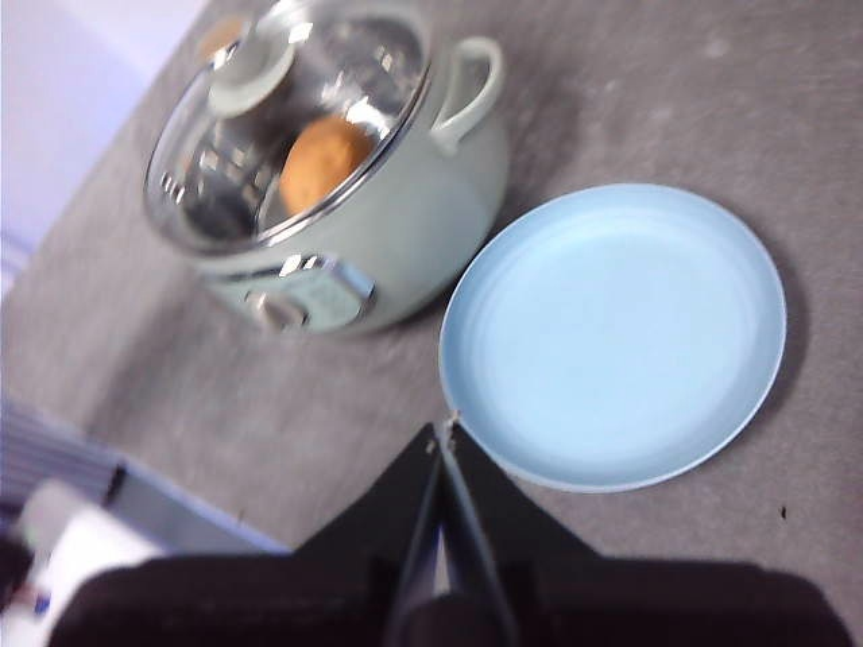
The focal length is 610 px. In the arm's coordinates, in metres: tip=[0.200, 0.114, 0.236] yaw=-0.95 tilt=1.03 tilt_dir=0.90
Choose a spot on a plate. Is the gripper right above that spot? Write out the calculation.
Plate: at (614, 330)
Spot straight below the gripper: (624, 608)
Error right in the picture ~ 0.020 m
Error up in the picture ~ 0.153 m
Picture right, in the arm's axes = (cos(yaw), sin(yaw)) = (cos(-0.95), sin(-0.95)) = (0.582, -0.813)
Picture up, in the arm's axes = (-sin(yaw), cos(yaw)) = (0.813, 0.582)
Move = error right * picture right + error up * picture up = 0.020 * (0.582, -0.813) + 0.153 * (0.813, 0.582) = (0.136, 0.073) m
Target = tip + move = (0.200, 0.114) + (0.136, 0.073) = (0.336, 0.187) m
Length of the move = sqrt(0.136**2 + 0.073**2) = 0.154 m
Lined up (within 0.02 m)? 0.154 >= 0.02, so no
